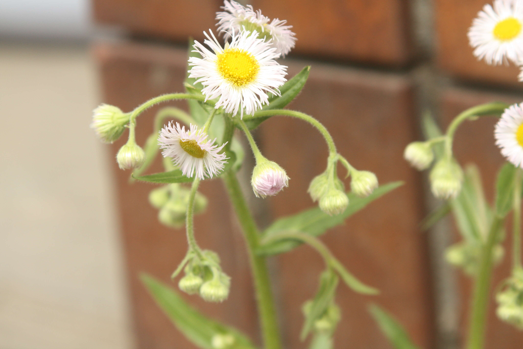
1. Does the gap between the lens and the cluster of buds at pixel <174, 204> exceed 48 cm?
nope
2. How much extra depth does the green leaf at pixel <318, 220> have over the curved stem at pixel <304, 118>? Use cm. A rough figure will do. Leave out the unit.
3
3. If you stretched a string from the green leaf at pixel <318, 220> straight to the curved stem at pixel <304, 118>, how long would it be? Use cm. A rough figure will do. Leave out the unit.
4
4. Tell me how far it is between the cluster of buds at pixel <174, 204> and the yellow pollen disc at pixel <238, 66>. Use cm. A rough figure will do. Leave out the unit.
6
5. How far away from the viewer does the yellow pollen disc at pixel <238, 66> sit? Use cm. A rough figure will do. Leave out the unit.
19
